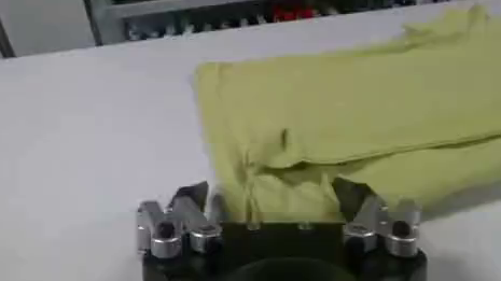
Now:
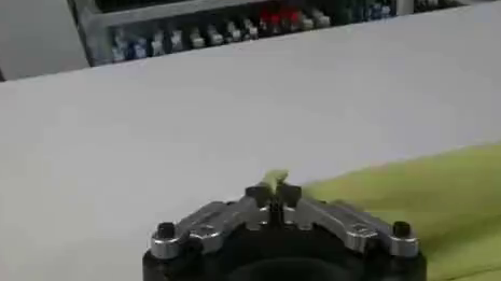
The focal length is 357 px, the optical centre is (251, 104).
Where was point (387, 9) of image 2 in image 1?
hidden
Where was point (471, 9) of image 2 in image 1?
[493, 0]
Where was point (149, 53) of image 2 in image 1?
hidden
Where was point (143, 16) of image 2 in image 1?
[157, 9]
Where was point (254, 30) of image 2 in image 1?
hidden
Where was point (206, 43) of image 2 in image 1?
hidden
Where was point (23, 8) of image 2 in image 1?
[41, 0]
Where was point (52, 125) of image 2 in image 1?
[44, 99]
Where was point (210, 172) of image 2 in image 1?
[198, 147]
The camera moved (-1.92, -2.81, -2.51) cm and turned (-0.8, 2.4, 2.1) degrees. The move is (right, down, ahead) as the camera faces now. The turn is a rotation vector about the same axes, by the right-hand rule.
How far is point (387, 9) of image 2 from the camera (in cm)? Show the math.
In image 1: hidden, so can't triangulate
Depth ~ 145.2 cm
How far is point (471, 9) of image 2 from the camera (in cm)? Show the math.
In image 1: (493, 0)
Lens distortion: small
Without the rotation = (493, 0) rotated by (0.8, -2.4, -2.1) degrees = (469, -11)
Shift in y = -11 - 9 = -20 px
Pixels from centre = -11 - 104 = -115 px
Depth = (focal length * move down - pixels from centre * move ahead) / shift = (357 * (-2.81) - (-115) * (-2.51)) / (-20) = (-1003.17 - 288.65) / (-20) = -1291.82 / (-20) = 64.6 cm
